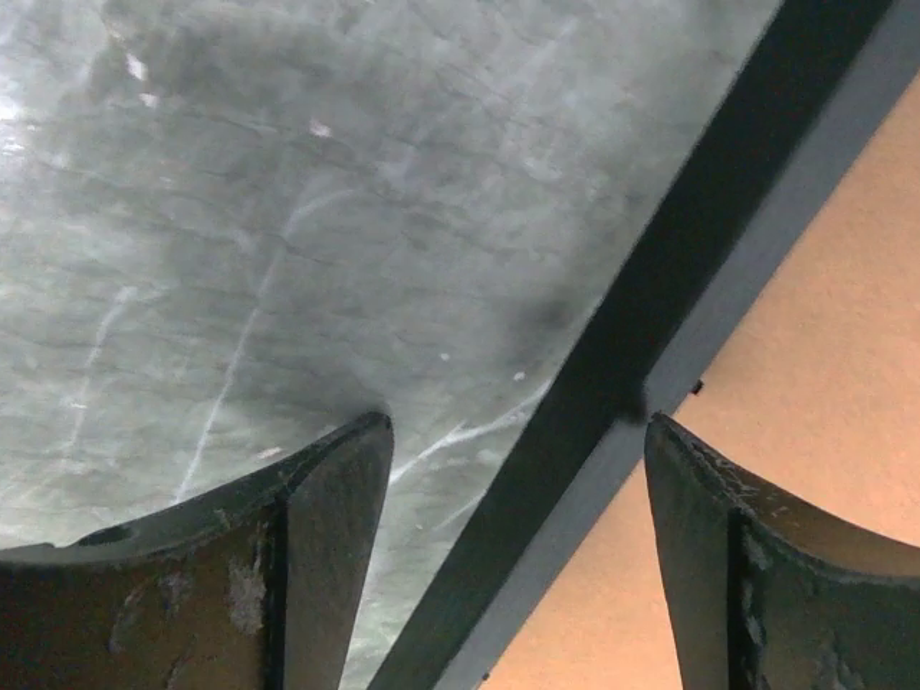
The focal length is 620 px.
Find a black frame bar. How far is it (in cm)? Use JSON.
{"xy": [841, 53], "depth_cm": 12.1}
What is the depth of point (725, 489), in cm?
9.5
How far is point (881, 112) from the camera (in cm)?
12.7
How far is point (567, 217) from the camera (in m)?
0.138
